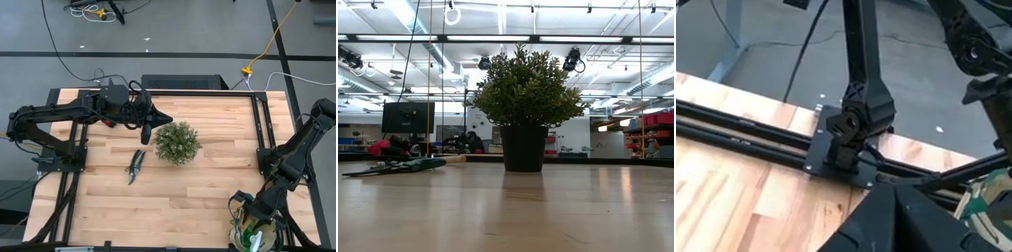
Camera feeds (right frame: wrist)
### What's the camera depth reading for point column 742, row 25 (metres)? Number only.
2.98

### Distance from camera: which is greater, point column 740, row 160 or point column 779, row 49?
point column 779, row 49

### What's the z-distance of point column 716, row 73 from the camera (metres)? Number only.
2.32

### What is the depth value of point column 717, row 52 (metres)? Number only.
2.59

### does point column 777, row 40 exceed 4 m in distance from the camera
No.

